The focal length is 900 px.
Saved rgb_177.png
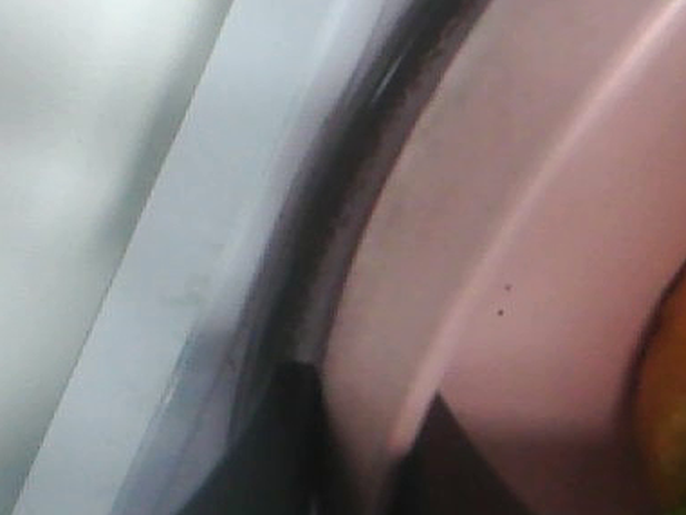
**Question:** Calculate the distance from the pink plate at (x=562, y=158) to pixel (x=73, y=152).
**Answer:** 4.4in

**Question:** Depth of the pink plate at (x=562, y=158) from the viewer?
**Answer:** 3.0in

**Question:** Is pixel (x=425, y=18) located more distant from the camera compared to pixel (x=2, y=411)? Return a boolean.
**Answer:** False

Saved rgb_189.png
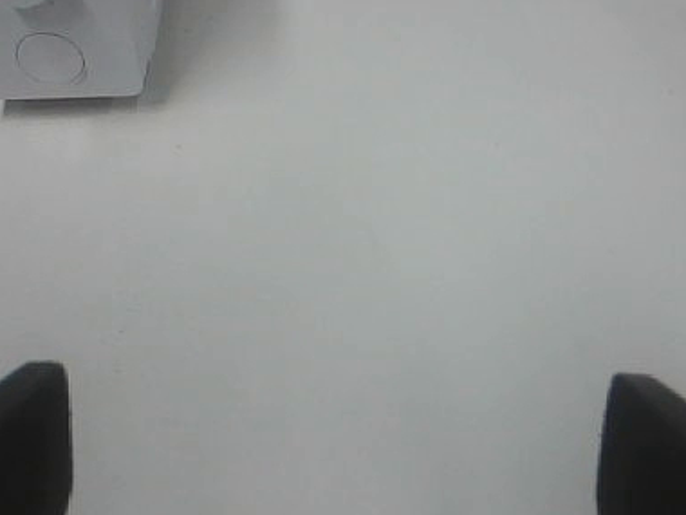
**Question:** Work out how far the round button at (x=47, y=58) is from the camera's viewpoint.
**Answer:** 19.3in

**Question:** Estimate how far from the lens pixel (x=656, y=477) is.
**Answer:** 4.2in

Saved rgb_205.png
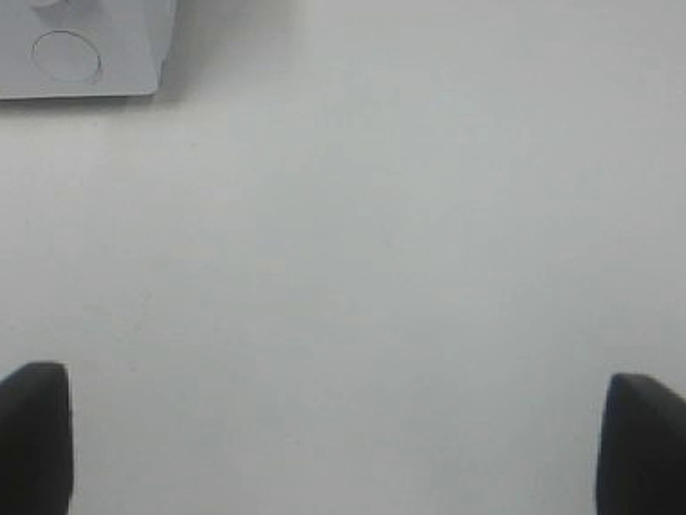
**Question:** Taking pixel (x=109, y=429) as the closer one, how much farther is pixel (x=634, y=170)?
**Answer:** 3.6in

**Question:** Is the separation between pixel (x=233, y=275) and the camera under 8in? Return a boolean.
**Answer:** False

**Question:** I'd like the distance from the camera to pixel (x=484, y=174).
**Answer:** 19.4in

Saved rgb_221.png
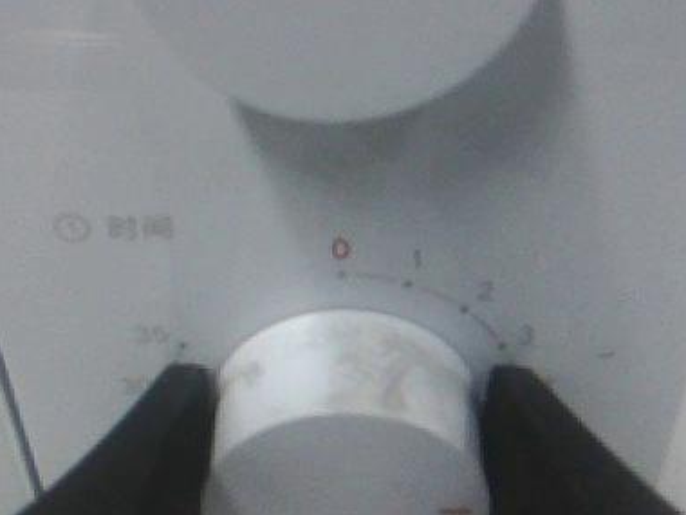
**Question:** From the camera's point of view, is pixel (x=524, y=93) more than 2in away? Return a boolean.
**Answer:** True

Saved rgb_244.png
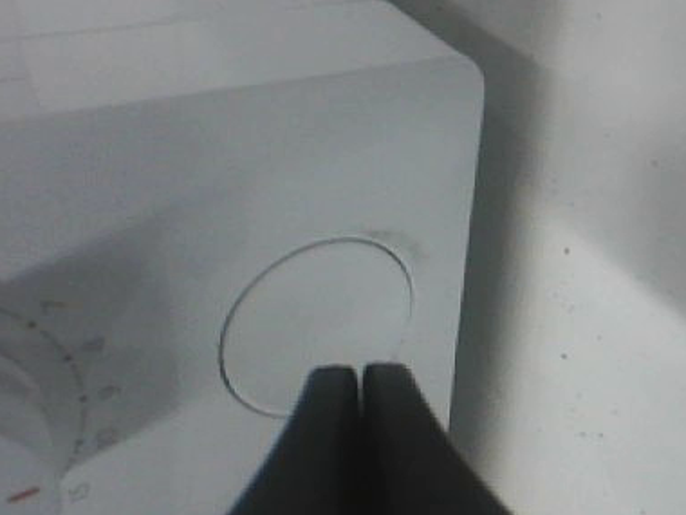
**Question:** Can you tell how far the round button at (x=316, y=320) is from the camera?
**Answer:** 5.8in

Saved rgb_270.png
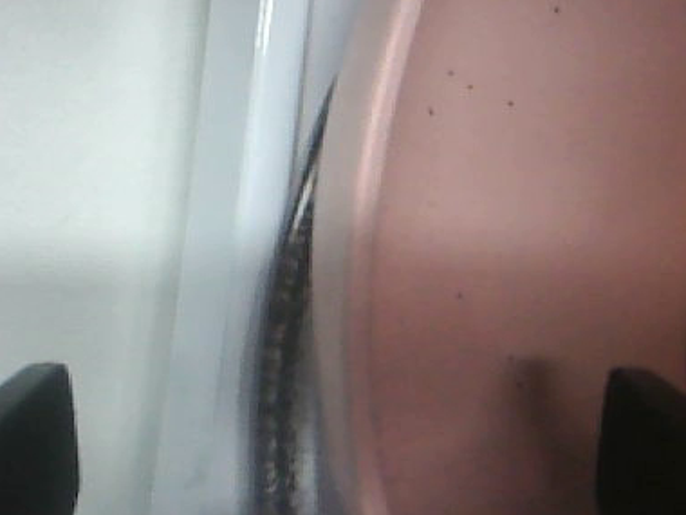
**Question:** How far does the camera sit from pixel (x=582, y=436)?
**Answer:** 6.6in

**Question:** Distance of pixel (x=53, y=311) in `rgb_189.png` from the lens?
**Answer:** 17.2in

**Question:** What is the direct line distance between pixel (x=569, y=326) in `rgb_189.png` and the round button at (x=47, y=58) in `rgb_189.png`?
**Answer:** 12.2in

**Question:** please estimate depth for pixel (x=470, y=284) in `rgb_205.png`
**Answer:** 17.5in

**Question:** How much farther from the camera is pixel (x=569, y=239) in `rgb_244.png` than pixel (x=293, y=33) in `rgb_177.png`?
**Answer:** 1.2in

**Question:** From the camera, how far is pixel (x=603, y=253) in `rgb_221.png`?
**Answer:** 4.2in

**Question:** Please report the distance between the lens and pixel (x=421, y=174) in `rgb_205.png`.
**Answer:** 19.4in

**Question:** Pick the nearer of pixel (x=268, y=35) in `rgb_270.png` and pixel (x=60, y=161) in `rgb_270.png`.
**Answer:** Pixel (x=268, y=35) in `rgb_270.png`

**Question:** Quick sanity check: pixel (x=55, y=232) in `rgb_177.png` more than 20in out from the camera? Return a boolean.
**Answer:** False

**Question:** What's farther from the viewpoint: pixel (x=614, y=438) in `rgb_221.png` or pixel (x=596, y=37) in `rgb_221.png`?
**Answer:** Pixel (x=614, y=438) in `rgb_221.png`

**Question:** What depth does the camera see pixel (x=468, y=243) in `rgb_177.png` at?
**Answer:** 3.2in

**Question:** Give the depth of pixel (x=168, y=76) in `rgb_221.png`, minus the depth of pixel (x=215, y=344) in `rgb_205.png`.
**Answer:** -13.0in

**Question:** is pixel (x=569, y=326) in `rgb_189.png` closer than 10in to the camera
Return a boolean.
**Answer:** False

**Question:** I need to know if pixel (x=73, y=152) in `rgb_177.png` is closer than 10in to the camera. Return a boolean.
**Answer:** True

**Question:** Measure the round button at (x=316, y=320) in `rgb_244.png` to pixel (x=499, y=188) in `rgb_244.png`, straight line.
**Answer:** 2.0in

